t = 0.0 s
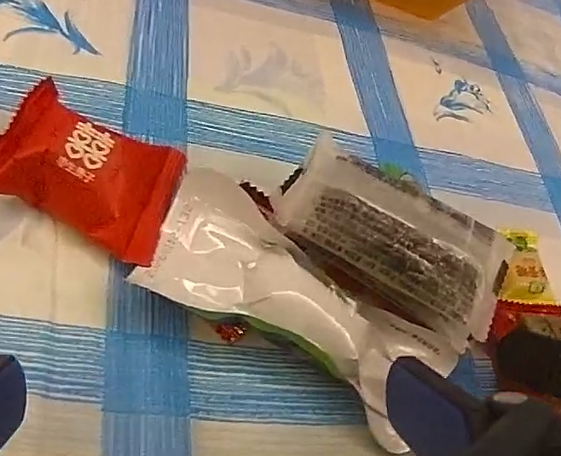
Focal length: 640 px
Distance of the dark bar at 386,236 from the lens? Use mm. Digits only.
220
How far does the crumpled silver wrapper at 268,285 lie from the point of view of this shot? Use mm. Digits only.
207
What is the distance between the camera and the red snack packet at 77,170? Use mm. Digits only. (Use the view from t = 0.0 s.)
200
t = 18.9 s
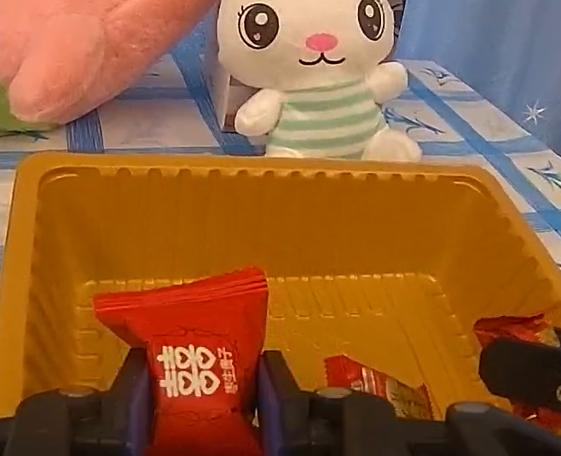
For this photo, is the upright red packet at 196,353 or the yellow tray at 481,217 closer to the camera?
upright red packet
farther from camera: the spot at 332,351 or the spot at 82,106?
spot at 82,106
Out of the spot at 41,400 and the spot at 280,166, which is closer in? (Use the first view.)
spot at 41,400
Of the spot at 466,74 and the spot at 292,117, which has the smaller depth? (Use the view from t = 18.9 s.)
spot at 292,117
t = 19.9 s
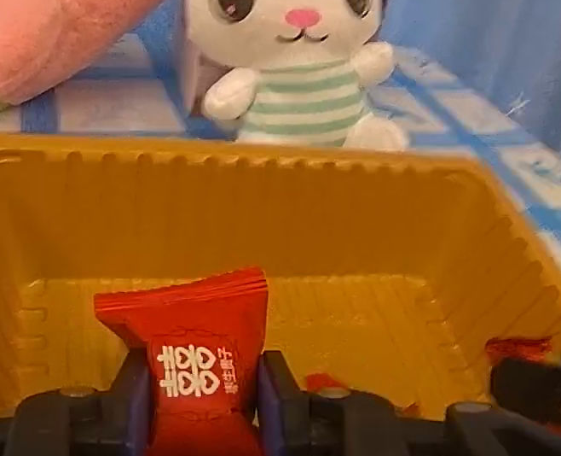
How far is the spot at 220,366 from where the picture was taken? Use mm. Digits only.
147
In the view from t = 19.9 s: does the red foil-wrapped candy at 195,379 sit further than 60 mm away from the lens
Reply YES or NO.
YES
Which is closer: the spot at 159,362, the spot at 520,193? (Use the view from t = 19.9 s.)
spot at 159,362
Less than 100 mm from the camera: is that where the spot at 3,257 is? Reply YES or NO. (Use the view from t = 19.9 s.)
NO
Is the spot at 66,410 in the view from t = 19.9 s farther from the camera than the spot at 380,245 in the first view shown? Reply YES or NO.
NO
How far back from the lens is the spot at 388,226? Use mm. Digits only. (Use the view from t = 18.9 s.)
377
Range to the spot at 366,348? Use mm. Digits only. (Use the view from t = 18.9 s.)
344
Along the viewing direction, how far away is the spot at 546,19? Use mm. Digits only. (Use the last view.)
717
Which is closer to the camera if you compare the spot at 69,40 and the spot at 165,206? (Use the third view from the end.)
spot at 165,206
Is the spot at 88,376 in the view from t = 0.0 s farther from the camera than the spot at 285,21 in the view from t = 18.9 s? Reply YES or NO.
NO
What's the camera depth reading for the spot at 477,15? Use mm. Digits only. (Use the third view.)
715
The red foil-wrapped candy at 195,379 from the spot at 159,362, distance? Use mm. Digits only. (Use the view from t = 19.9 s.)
9
